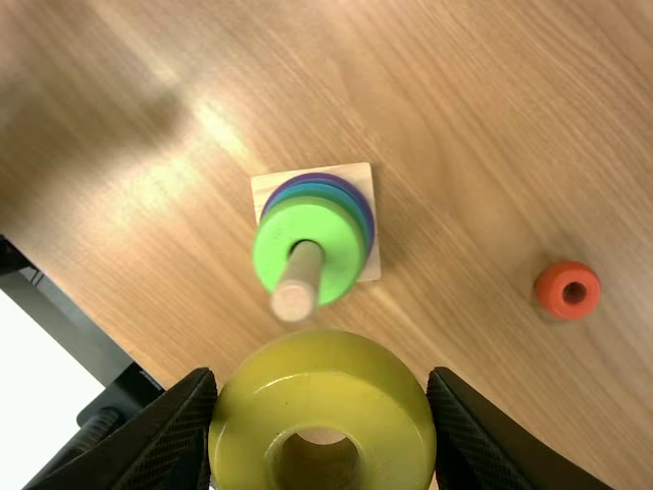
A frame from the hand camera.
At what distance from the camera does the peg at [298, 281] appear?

about 4.6 inches

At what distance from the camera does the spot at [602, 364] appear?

about 12.4 inches

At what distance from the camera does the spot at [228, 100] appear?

about 11.2 inches

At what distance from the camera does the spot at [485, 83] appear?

about 10.9 inches

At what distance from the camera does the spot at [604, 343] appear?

about 12.2 inches

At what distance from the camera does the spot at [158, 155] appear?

about 11.5 inches

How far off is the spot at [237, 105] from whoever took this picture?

about 11.2 inches

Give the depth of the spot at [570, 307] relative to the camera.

about 11.2 inches

